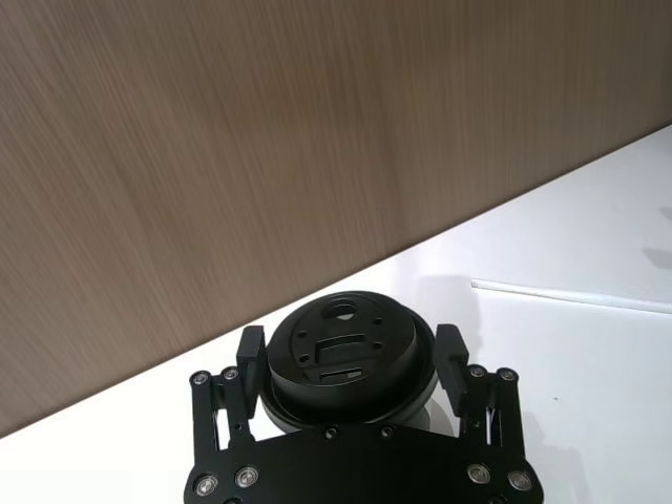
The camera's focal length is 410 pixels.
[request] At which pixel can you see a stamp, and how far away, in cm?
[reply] not in view
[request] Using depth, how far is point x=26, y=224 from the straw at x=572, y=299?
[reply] 41.7 centimeters
